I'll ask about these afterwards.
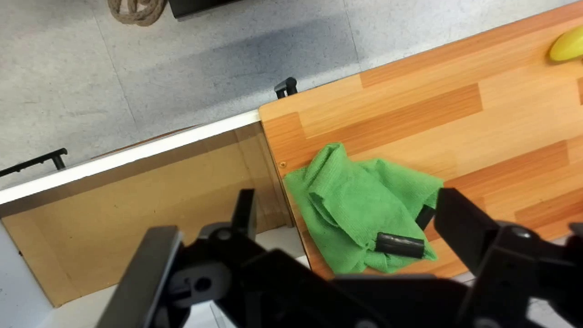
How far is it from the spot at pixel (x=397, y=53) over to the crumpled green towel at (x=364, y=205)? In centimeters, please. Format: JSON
{"result_cm": 71.2}
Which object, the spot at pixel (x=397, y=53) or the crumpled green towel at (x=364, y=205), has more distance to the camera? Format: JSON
{"result": "spot at pixel (x=397, y=53)"}
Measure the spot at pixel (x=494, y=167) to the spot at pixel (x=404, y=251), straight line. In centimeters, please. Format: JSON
{"result_cm": 14.9}
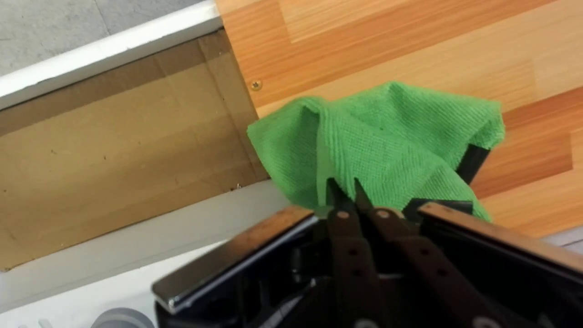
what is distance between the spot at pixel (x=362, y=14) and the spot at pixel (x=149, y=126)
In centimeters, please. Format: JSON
{"result_cm": 21.3}
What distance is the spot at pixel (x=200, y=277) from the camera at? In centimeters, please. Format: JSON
{"result_cm": 8.9}
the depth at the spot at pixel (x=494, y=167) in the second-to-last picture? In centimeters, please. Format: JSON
{"result_cm": 36.3}
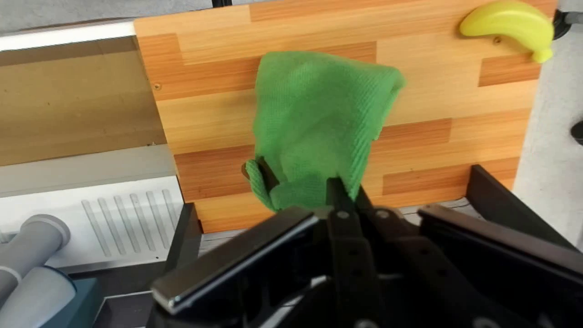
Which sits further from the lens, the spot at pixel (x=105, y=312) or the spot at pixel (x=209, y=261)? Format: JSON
{"result": "spot at pixel (x=105, y=312)"}
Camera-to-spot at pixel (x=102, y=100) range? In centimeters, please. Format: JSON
{"result_cm": 42.0}
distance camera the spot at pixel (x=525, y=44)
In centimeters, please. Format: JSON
{"result_cm": 32.1}
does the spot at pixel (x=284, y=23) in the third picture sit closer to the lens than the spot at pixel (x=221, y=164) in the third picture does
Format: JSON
{"result": true}
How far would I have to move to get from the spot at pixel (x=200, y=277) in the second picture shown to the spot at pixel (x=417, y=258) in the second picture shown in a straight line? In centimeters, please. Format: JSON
{"result_cm": 5.9}
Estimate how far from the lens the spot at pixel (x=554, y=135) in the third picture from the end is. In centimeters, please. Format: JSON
{"result_cm": 36.4}
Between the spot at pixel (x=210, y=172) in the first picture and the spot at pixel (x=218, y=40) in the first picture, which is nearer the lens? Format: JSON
{"result": "spot at pixel (x=210, y=172) in the first picture"}
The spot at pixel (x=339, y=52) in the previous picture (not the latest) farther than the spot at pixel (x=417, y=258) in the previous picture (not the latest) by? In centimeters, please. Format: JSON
{"result_cm": 12.2}
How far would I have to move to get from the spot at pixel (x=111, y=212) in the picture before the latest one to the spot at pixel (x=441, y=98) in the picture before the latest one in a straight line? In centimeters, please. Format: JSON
{"result_cm": 32.0}
